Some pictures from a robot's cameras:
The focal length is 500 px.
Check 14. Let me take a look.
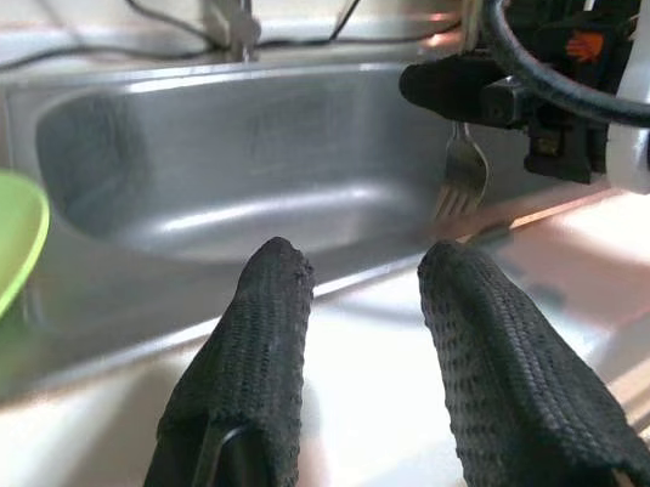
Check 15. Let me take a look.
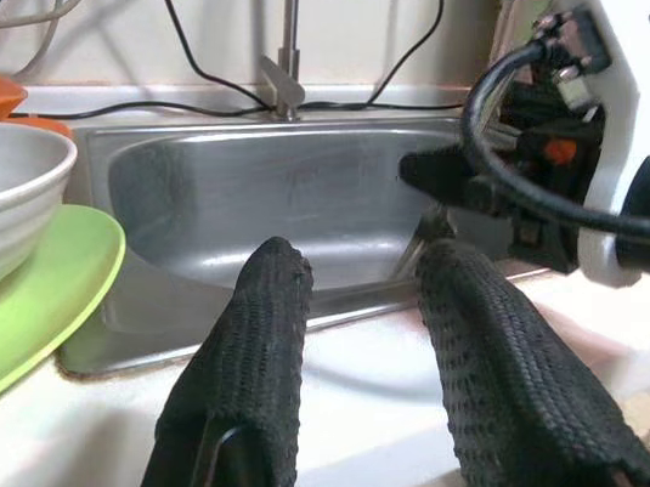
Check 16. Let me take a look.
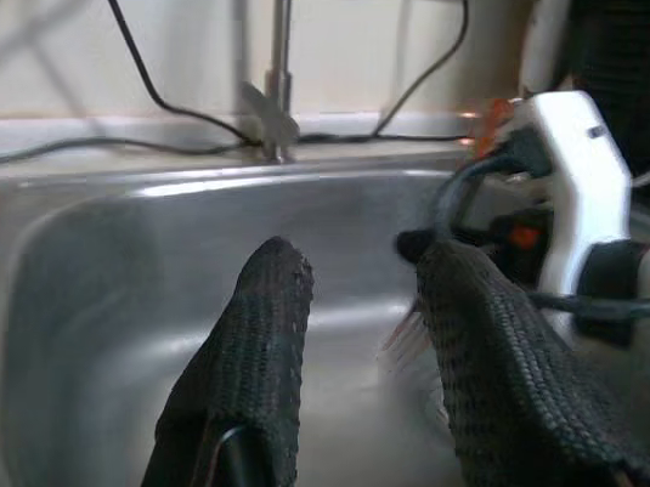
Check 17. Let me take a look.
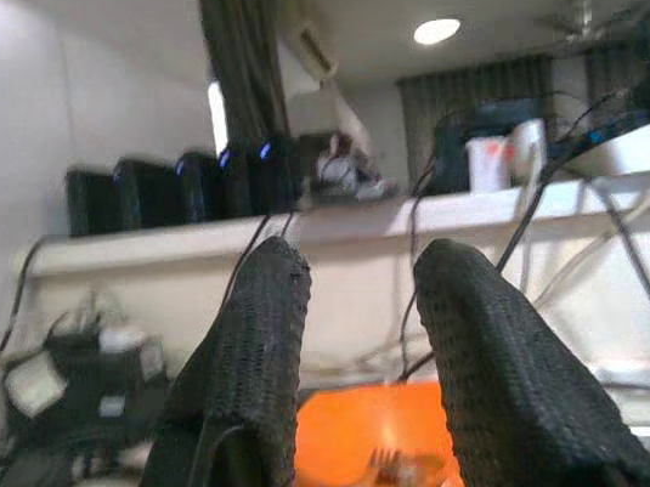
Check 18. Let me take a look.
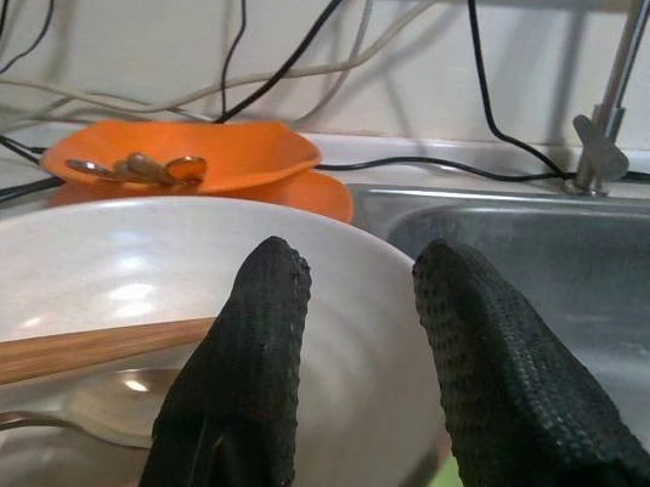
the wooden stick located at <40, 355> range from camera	5.2 inches
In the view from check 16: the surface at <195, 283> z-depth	18.5 inches
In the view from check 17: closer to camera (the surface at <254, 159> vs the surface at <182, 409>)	The surface at <182, 409>
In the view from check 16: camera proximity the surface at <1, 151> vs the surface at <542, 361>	The surface at <542, 361>
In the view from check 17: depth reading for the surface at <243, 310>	2.9 inches
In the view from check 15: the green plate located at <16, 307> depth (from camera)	8.1 inches
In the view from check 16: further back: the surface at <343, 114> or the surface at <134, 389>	The surface at <343, 114>
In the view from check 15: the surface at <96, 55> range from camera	22.5 inches
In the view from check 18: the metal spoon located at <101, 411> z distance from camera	6.2 inches
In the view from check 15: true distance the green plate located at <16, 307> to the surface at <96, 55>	18.4 inches
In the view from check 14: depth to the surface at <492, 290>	3.0 inches
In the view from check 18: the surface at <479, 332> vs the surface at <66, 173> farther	The surface at <66, 173>
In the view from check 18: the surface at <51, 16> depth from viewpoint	19.1 inches
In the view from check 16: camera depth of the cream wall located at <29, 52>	17.0 inches
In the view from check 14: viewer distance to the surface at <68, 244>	8.6 inches
